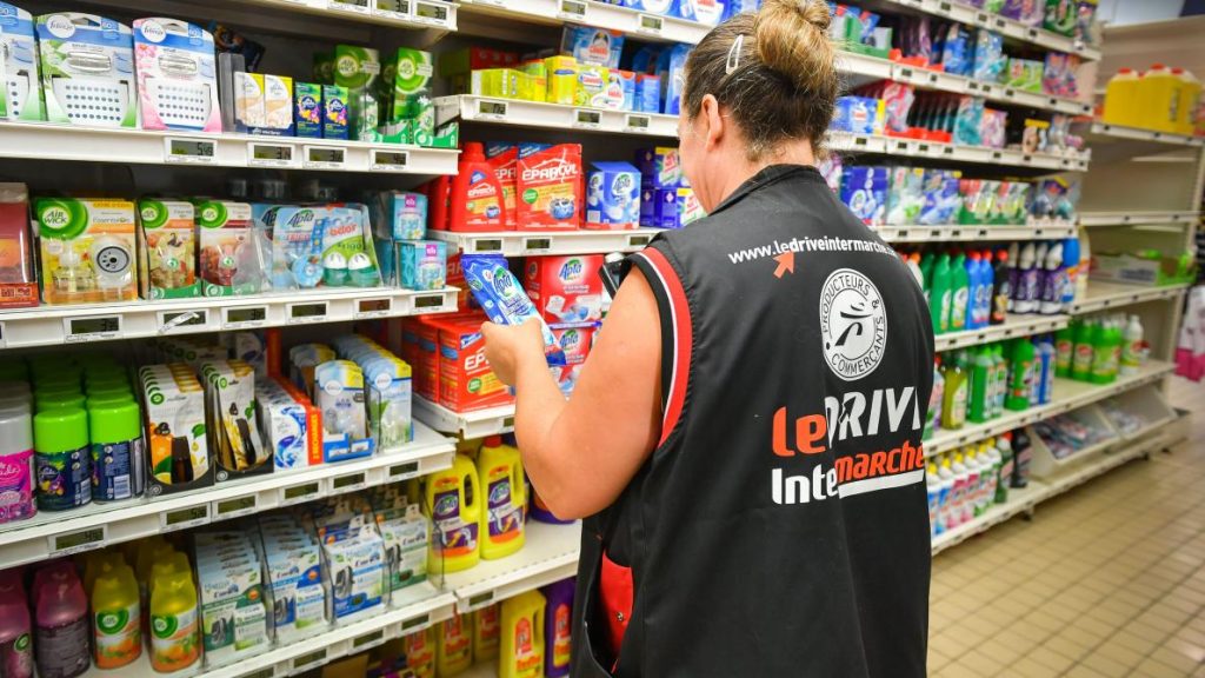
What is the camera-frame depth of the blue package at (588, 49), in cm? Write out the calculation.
Edges: (561, 40), (622, 50)
True size across the line of sight ≈ 20.0 cm
Size in the image = √((622 − 561)² + (50 − 40)²) = 62 px
Focal length ≈ 790 px
Depth = focal length × true size ÷ size in the image = 790 × 20.0 ÷ 62 = 254.8 cm
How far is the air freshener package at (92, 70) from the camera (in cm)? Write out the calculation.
Edges: (84, 13), (84, 125)
True size across the line of sight ≈ 24.3 cm
Size in the image = 125 − 13 = 112 px
Depth = focal length × true size ÷ size in the image = 790 × 24.3 ÷ 112 = 171.4 cm
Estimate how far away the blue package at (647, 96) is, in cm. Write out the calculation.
Edges: (647, 74), (647, 113)
True size across the line of sight ≈ 13.5 cm
Size in the image = 113 − 74 = 39 px
Depth = focal length × true size ÷ size in the image = 790 × 13.5 ÷ 39 = 273.5 cm
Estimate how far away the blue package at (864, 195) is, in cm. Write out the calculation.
Edges: (867, 166), (867, 224)
True size across the line of sight ≈ 25.7 cm
Size in the image = 224 − 166 = 58 px
Depth = focal length × true size ÷ size in the image = 790 × 25.7 ÷ 58 = 350.1 cm
